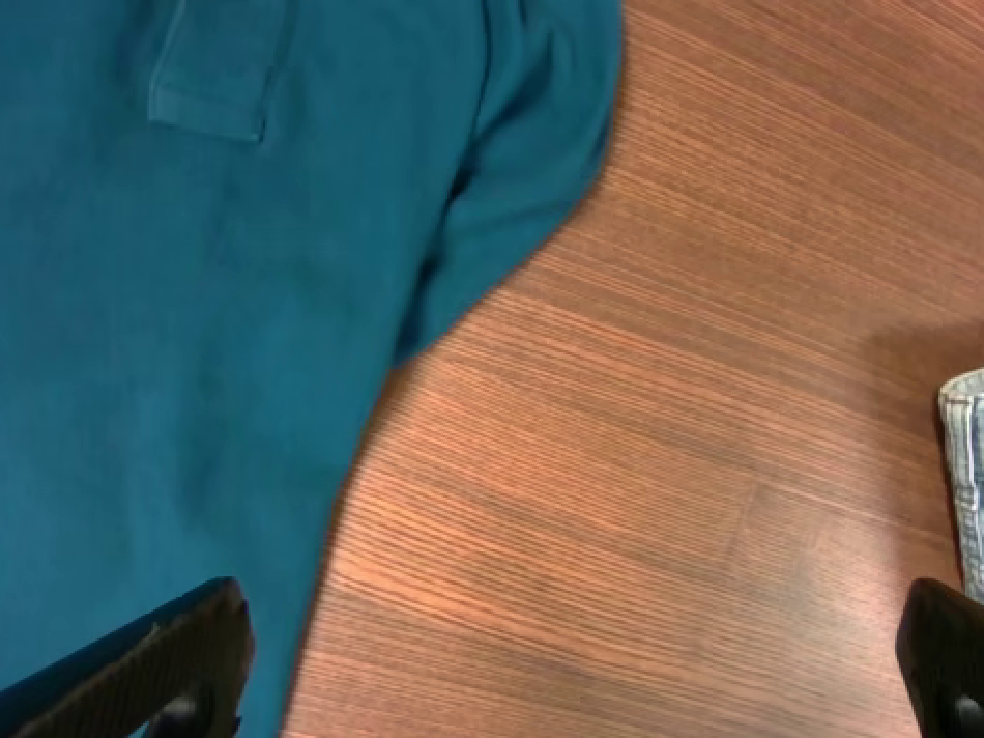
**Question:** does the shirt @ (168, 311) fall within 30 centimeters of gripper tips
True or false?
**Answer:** True

